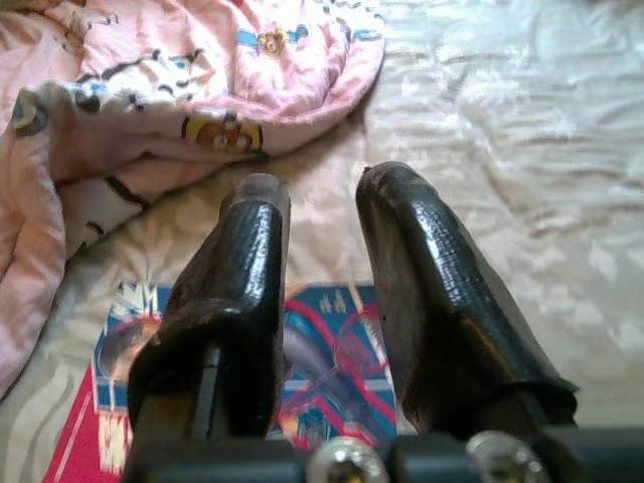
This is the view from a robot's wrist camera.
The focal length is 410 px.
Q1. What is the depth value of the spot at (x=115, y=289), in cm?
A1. 32.5 cm

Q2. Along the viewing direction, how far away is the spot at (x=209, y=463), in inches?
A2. 2.0 in

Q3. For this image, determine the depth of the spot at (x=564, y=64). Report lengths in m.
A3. 0.562 m

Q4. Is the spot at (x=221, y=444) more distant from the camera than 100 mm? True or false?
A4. false

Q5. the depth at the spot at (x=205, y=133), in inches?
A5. 14.5 in

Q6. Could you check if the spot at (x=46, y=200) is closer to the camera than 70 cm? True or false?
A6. true

